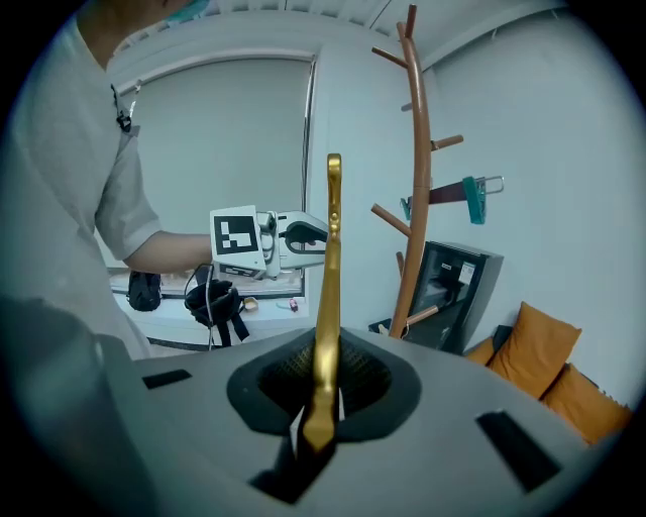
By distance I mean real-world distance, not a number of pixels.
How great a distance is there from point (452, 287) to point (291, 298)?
1.256 m

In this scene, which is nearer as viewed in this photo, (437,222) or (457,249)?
(457,249)

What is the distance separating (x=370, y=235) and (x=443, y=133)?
1.117 m

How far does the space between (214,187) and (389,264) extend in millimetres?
1550

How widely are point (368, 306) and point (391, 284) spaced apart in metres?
0.279

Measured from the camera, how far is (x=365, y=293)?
1237 millimetres

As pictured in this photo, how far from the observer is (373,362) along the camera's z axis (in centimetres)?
6.5

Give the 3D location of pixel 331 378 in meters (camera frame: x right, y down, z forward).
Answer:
(0.003, 0.080, 0.082)

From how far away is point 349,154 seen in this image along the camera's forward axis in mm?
921

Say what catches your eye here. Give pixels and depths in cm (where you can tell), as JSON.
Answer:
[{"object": "brown clip hanger", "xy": [459, 194]}, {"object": "black cabinet", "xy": [455, 294], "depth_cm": 65.9}]

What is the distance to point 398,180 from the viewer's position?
1.050m

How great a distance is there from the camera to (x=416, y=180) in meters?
0.247

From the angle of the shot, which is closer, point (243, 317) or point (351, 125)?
point (351, 125)

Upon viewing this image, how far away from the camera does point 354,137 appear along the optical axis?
2.934ft

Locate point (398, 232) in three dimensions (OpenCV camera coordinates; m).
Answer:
(0.579, -0.177, 1.165)

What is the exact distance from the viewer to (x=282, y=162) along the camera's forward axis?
1.054 meters

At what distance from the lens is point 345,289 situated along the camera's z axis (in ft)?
3.861
